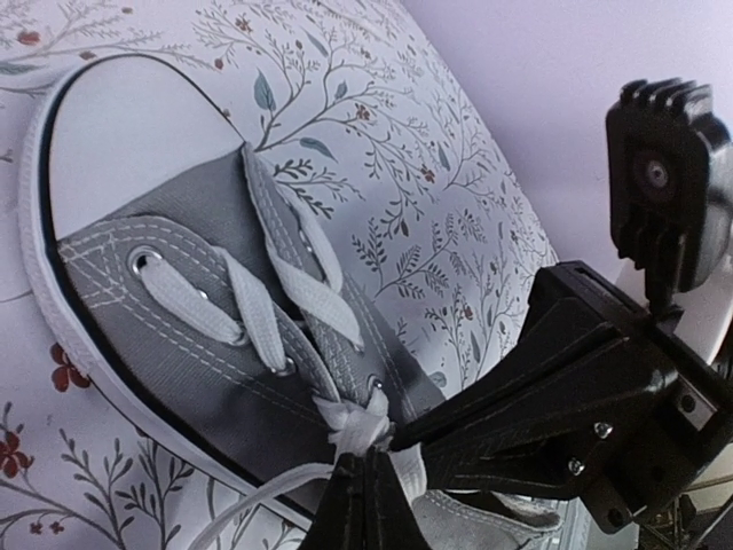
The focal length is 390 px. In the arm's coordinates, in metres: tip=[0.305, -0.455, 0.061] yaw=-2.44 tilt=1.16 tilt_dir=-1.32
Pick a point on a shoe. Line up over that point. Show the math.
Shoe: at (196, 345)
Where the gripper would land: (318, 467)
Offset right in the picture ≈ -0.042 m
Offset up in the picture ≈ 0.030 m
Picture right, in the arm's axes = (cos(yaw), sin(yaw)) = (cos(-2.44), sin(-2.44)) = (-0.764, -0.645)
Picture up, in the arm's axes = (-sin(yaw), cos(yaw)) = (0.645, -0.764)
Move = offset right · picture right + offset up · picture up = -0.042 · (-0.764, -0.645) + 0.030 · (0.645, -0.764) = (0.051, 0.004) m
New position = tip + move = (0.305, -0.455) + (0.051, 0.004) = (0.356, -0.451) m
Length of the move = √(0.051² + 0.004²) = 0.051 m
Lined up to begin with (within 0.02 m)? 0.051 ≥ 0.02, so no
